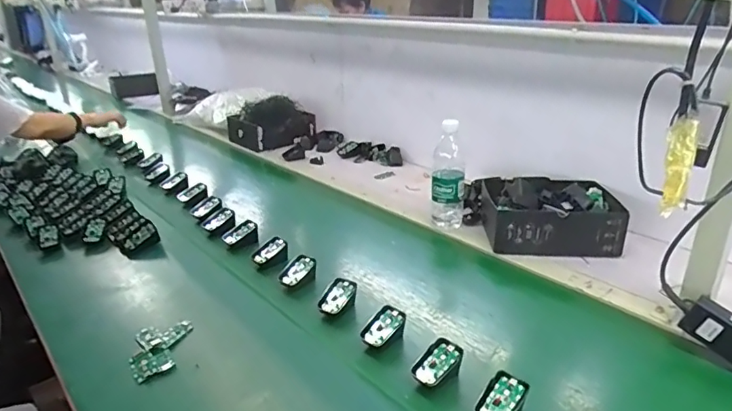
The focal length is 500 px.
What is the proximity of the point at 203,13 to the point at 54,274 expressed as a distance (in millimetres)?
1876

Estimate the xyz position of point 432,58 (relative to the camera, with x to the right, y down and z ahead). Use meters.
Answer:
(0.203, -0.449, 1.539)

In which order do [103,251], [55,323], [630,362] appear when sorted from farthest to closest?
1. [103,251]
2. [55,323]
3. [630,362]

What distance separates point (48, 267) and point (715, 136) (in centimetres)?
115.2

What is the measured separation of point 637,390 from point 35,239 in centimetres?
115.8

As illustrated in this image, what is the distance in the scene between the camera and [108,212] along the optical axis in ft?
3.677

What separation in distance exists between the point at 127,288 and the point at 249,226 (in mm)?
253

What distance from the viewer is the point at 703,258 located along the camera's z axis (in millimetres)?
686

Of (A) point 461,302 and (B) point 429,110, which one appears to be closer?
(A) point 461,302

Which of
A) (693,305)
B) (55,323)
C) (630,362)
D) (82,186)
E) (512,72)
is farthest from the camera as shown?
(512,72)

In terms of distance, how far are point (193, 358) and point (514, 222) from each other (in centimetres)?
60.0

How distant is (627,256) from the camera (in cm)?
94.0

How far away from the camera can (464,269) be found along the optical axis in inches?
41.92

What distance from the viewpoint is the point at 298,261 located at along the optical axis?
0.896m

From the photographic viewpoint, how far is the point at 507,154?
158.3 centimetres

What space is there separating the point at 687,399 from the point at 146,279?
853mm

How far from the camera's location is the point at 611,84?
1401mm

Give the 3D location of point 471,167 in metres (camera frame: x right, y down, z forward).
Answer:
(0.330, -0.118, 1.581)

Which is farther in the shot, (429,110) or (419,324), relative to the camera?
(429,110)

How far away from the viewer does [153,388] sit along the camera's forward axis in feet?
2.239

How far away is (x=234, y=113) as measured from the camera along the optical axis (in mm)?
1767

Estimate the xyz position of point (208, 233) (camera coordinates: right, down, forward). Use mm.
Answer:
(-339, 60, 1085)

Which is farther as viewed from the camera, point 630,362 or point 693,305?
point 630,362
